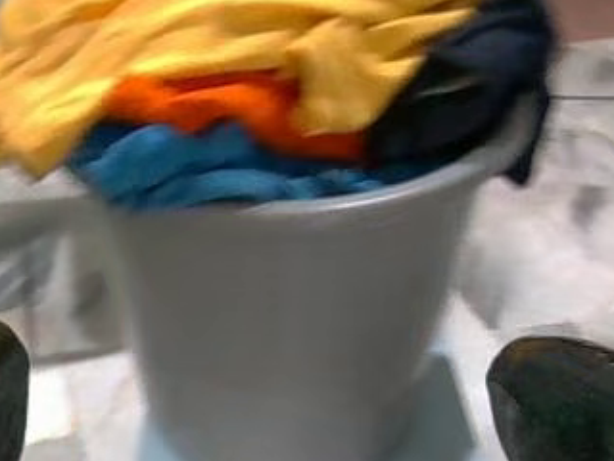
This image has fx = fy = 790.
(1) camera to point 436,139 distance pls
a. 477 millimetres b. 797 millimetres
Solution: a.
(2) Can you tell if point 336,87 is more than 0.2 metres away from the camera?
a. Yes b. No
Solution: a.
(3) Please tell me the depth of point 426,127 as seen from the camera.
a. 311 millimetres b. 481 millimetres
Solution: b.
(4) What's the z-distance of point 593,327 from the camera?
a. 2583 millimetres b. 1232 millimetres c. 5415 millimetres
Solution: b.
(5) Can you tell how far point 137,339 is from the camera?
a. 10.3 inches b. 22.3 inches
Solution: b.
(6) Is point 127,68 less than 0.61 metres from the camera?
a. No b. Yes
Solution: b.
